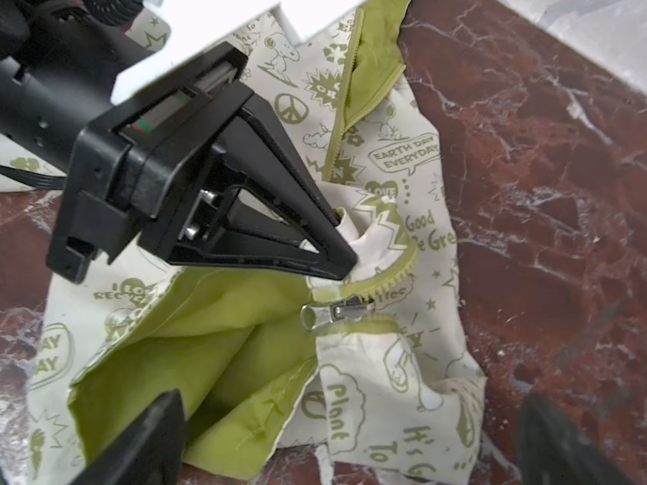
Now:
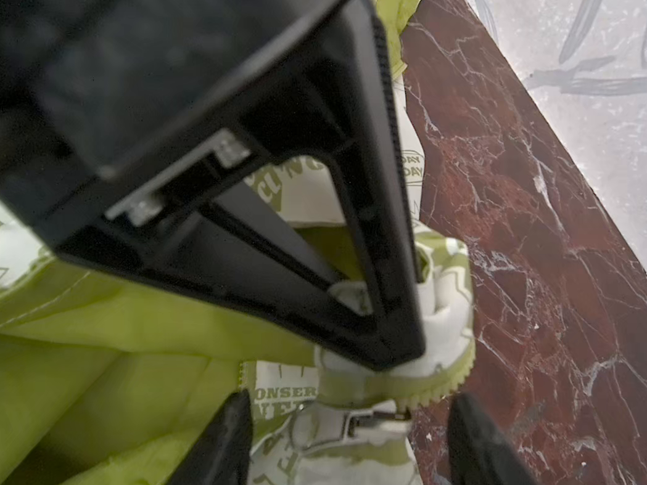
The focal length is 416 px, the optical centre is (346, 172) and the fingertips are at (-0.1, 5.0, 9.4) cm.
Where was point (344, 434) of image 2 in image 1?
[333, 319]
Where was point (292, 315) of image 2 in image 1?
[281, 262]
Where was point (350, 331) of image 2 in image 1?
[314, 260]
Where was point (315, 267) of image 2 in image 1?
[291, 237]
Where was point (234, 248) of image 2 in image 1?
[246, 239]
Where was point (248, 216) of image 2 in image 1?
[249, 219]
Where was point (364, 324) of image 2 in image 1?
[320, 256]
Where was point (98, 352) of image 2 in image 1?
[231, 336]
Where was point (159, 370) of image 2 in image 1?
[277, 341]
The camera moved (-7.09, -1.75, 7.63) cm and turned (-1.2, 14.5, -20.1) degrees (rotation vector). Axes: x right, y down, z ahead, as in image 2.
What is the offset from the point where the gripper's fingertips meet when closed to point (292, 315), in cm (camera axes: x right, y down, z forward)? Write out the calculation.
Same point in image 1: (281, 262)
Lens distortion: small
Corrected for the turn = (281, 262) rotated by (1.2, -14.5, 20.1) degrees = (140, 211)
Parallax in x = 140 - 292 = -152 px
Pixels from centre = 140 - 346 = -206 px
Depth = (focal length * move right - pixels from centre * move ahead) / parallax = (416 * (-7.09) - (-206) * 7.63) / (-152) = (-2949.44 - (-1571.78)) / (-152) = -1377.66 / (-152) = 9.1 cm
Right of the camera ≈ -1.2 cm
Down from the camera ≈ 2.9 cm
Offset = (right, down, depth) - fingertips = (-1.2, 2.9, 9.1) - (-0.1, 5.0, 9.4) = (-1.1, -2.1, -0.3) cm
Between the fingers? no
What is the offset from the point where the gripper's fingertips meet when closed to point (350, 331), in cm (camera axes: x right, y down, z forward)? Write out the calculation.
Same point in image 1: (314, 260)
Lens distortion: small
Corrected for the turn = (314, 260) rotated by (1.2, -14.5, 20.1) degrees = (177, 220)
Parallax in x = 177 - 350 = -173 px
Pixels from centre = 177 - 346 = -169 px
Depth = (focal length * move right - pixels from centre * move ahead) / parallax = (416 * (-7.09) - (-169) * 7.63) / (-173) = (-2949.44 - (-1289.47)) / (-173) = -1659.97 / (-173) = 9.6 cm
Right of the camera ≈ 0.1 cm
Down from the camera ≈ 3.4 cm
Offset = (right, down, depth) - fingertips = (0.1, 3.4, 9.6) - (-0.1, 5.0, 9.4) = (0.2, -1.6, 0.2) cm
Between the fingers? maybe
